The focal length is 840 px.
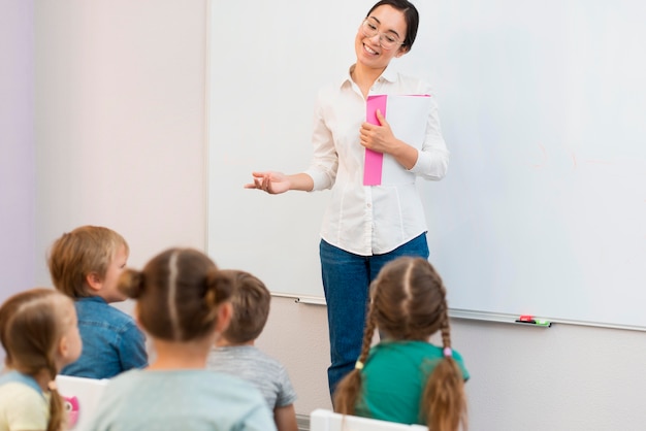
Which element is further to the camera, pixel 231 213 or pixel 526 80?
pixel 231 213

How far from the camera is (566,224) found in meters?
2.82

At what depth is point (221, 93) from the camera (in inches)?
136

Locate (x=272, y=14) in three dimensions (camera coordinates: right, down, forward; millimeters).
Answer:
(-198, -793, 3312)

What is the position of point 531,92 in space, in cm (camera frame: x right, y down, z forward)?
(71, -42, 284)

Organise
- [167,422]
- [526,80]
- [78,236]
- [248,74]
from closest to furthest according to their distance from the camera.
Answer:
[167,422] → [78,236] → [526,80] → [248,74]

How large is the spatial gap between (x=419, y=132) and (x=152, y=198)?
4.66ft

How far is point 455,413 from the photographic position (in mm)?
1816

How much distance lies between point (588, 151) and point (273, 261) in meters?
1.30

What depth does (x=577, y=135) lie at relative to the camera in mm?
2781

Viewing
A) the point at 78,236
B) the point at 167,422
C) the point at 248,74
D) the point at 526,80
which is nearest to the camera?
the point at 167,422

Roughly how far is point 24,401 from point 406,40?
1.64 metres

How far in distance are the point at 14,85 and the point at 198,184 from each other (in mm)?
1028

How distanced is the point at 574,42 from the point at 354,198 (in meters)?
0.89

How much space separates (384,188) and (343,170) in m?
0.17

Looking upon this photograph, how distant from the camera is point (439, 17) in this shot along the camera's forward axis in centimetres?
297

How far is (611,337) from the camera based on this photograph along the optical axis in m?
2.80

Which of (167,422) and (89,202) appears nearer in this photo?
(167,422)

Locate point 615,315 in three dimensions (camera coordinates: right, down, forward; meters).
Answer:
(0.97, 0.33, 2.77)

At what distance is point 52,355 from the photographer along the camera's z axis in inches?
69.3

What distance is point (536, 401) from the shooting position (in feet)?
9.64

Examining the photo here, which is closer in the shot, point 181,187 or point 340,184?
point 340,184

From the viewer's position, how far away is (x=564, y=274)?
9.29ft
